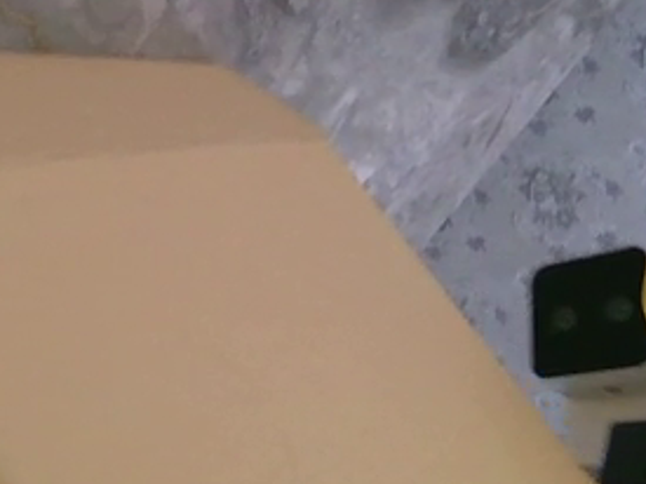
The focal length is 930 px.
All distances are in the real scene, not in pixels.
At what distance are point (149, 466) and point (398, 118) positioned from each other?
0.961ft

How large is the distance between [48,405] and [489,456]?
0.339 ft

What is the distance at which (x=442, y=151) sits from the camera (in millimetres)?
491

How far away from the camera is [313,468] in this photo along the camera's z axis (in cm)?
15.1

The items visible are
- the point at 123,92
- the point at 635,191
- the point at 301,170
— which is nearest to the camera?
the point at 123,92

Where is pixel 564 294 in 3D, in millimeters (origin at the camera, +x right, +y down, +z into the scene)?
(77, 17, 313)

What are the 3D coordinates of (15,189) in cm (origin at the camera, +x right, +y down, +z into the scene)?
(-4.9, -0.8, 14.1)

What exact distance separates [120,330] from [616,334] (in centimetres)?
20.1

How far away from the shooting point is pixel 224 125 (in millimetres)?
212

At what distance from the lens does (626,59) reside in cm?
64.0

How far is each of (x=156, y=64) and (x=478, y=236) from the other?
47.3 cm

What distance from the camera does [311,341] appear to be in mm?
174

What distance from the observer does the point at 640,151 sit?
0.637 metres

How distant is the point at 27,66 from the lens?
18.1 cm

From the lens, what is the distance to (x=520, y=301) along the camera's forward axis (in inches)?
26.11

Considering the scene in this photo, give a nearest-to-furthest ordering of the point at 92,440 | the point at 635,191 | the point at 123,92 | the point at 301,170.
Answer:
the point at 92,440 → the point at 123,92 → the point at 301,170 → the point at 635,191

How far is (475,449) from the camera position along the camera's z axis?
0.629ft

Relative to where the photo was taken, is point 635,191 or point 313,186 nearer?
point 313,186

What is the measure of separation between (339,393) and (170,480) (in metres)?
0.049

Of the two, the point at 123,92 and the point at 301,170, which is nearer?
the point at 123,92

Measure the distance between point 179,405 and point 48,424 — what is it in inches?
0.96

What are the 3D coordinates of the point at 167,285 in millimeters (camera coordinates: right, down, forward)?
(-26, 7, 154)
